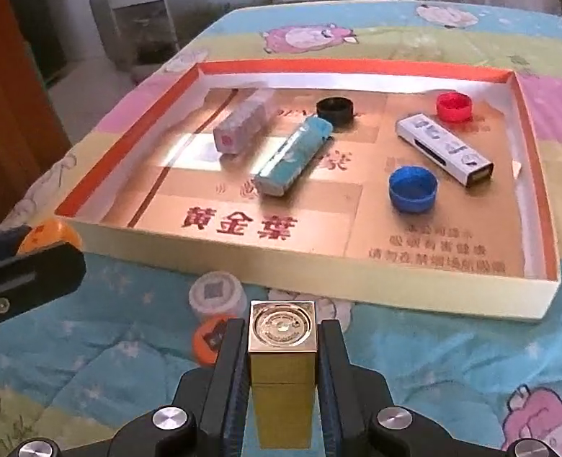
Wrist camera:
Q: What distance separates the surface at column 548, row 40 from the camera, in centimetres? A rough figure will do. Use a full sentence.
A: In this image, the depth of the surface at column 548, row 40 is roughly 45 cm.
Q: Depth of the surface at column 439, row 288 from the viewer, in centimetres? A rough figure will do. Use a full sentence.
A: The surface at column 439, row 288 appears at a camera distance of 20 cm.
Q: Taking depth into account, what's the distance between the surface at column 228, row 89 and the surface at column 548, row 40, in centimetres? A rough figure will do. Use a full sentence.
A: The distance separating the surface at column 228, row 89 and the surface at column 548, row 40 is roughly 40 cm.
